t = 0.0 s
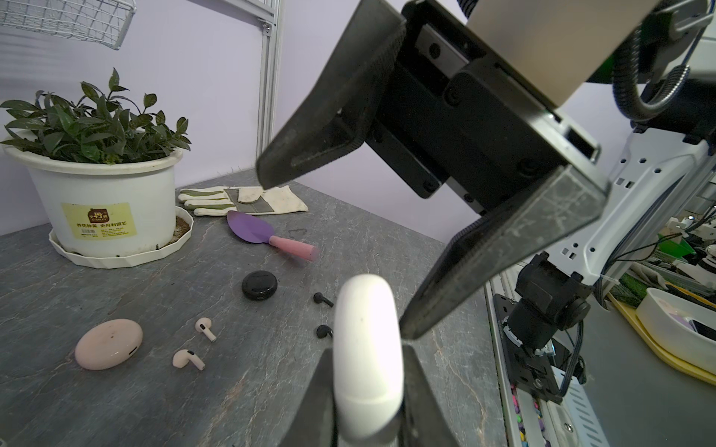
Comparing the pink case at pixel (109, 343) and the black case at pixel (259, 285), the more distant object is the black case.
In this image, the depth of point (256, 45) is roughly 68.7 centimeters.
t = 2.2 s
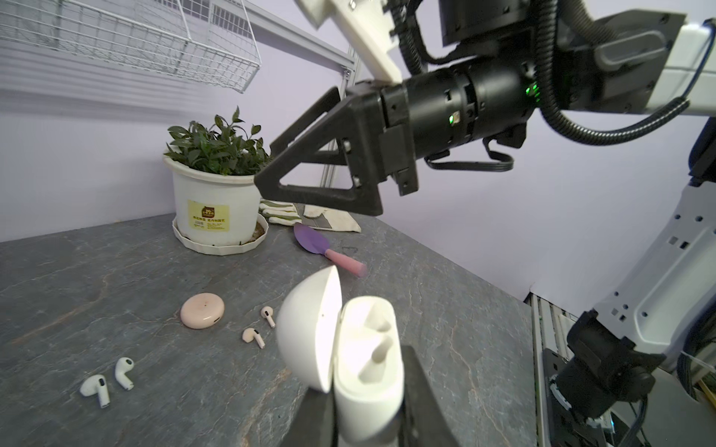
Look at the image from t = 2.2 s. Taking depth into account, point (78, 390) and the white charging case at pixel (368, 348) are 34.3 centimeters apart.
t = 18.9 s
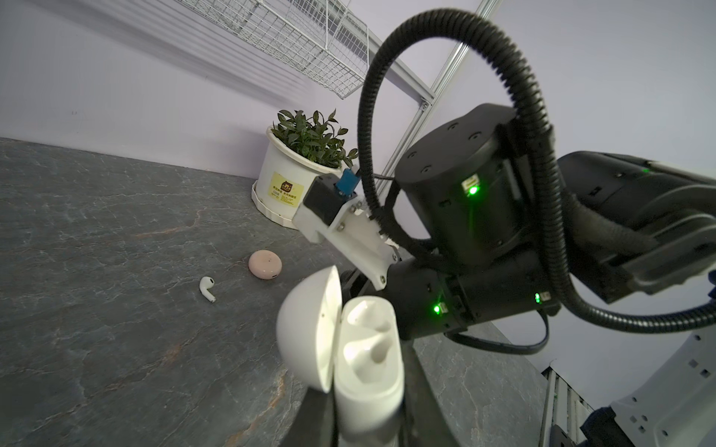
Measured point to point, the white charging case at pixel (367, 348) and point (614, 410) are 48.1 centimeters apart.
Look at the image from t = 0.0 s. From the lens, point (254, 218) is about 52.3 centimeters away.
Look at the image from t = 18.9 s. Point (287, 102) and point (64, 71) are 34.4 centimeters apart.
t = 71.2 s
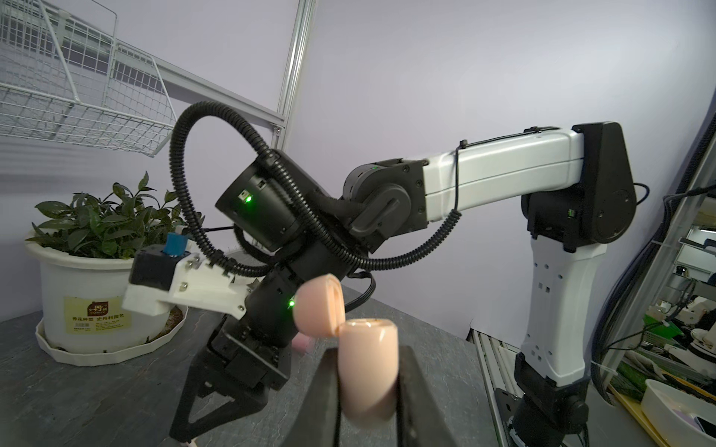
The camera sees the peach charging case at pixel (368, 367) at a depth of 7.5 centimeters.
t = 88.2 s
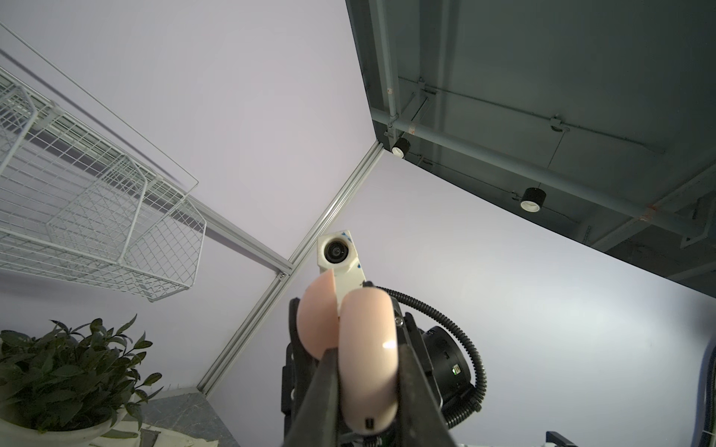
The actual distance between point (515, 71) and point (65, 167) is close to 254.9 centimeters.
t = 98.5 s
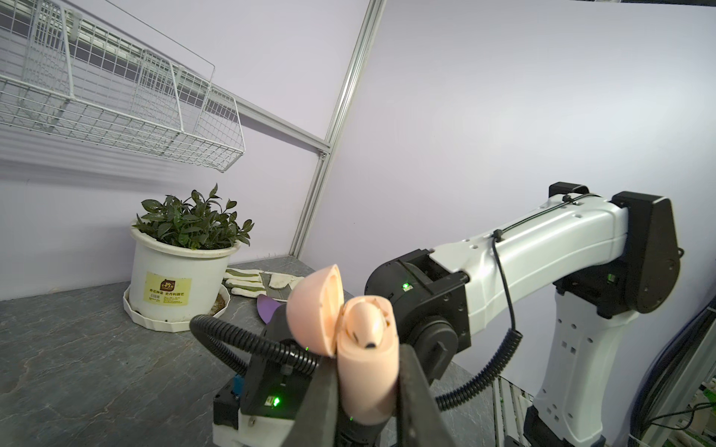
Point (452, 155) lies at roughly 74.5 centimeters from the camera.
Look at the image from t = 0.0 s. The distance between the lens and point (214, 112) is 63.4 centimeters.
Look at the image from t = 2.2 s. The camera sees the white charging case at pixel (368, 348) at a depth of 7.3 centimeters.
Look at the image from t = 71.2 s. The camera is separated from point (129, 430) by 27.5 centimeters.
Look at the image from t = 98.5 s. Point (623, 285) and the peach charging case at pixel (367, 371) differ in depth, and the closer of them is the peach charging case at pixel (367, 371).
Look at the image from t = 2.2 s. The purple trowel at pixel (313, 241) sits 56.7 centimeters from the camera.
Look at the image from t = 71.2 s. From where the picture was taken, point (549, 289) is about 32.9 centimeters away.
